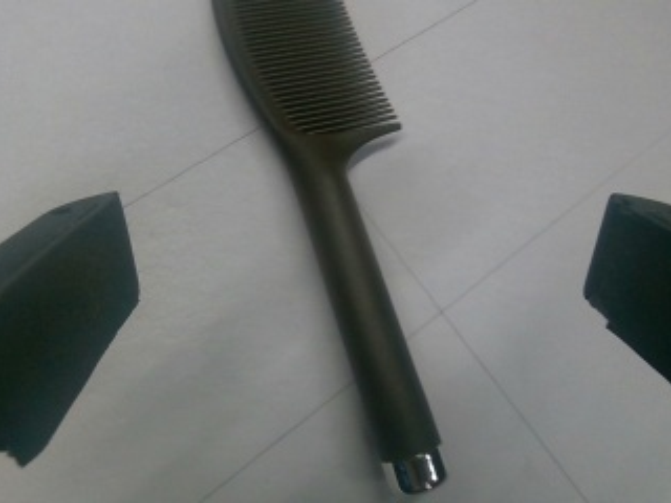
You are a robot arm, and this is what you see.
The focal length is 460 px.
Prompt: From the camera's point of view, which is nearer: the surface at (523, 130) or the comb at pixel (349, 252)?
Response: That would be the comb at pixel (349, 252).

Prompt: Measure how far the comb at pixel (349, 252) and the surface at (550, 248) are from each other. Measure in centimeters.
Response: That's roughly 7.6 centimeters.

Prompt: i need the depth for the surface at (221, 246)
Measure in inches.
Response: It's about 6.1 inches away.

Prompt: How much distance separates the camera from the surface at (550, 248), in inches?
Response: Somewhere near 6.6 inches.

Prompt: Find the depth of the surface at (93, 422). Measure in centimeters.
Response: Around 13.7 centimeters.

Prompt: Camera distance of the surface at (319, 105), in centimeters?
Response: That's 16.6 centimeters.

